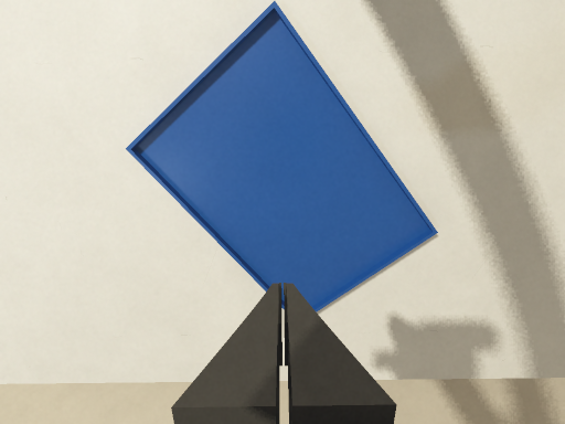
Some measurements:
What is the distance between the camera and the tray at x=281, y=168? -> 11.0 inches.
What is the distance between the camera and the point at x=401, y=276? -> 12.6 inches.
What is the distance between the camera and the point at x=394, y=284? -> 12.7 inches.
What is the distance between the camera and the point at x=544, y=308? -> 13.1 inches.
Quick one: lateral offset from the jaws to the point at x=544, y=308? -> 12.0 inches right.
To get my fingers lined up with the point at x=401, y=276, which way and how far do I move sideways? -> 5.3 inches right.
